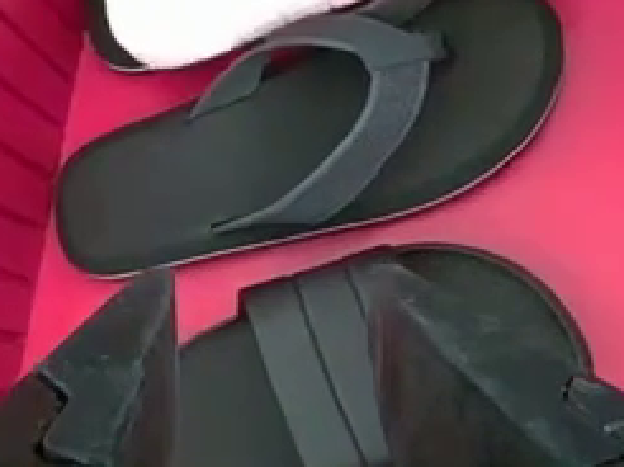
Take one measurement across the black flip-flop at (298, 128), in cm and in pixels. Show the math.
True size ≈ 27.2 cm
Endpoints: (60, 179), (558, 74)
Size in the image = √((558 - 60)² + (179 - 74)²) = 509 px
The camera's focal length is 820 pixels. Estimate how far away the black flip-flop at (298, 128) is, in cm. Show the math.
Distance = focal length · true size / size in the image = 820 · 27.2 / 509 = 43.8 cm
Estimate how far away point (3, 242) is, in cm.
44.4
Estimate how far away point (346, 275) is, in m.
0.371
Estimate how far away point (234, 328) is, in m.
0.400
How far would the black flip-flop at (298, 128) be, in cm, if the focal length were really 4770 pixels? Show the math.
Distance = focal length · true size / size in the image = 4770 · 27.2 / 509 = 254.9 cm
